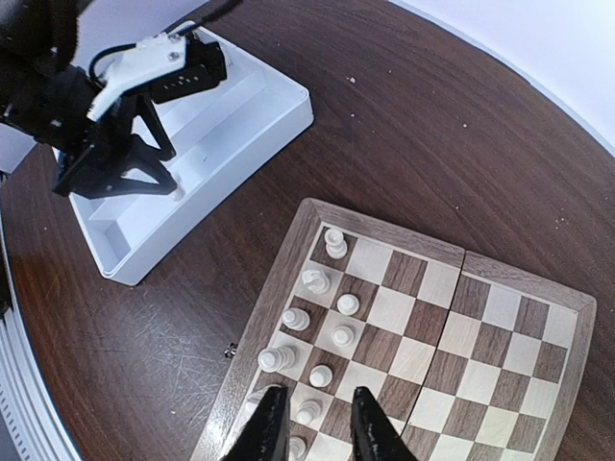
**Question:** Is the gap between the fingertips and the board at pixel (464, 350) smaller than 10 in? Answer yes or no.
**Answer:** Yes

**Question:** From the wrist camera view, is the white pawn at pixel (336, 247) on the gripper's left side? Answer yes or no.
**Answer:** No

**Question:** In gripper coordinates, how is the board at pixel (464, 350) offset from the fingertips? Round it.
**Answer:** 4 in right, then 3 in down, then 4 in forward

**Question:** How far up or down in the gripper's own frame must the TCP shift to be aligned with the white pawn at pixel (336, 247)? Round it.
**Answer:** 1 in down

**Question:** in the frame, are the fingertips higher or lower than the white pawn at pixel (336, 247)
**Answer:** Lower

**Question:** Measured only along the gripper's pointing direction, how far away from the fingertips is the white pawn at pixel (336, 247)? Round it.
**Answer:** About 6 in

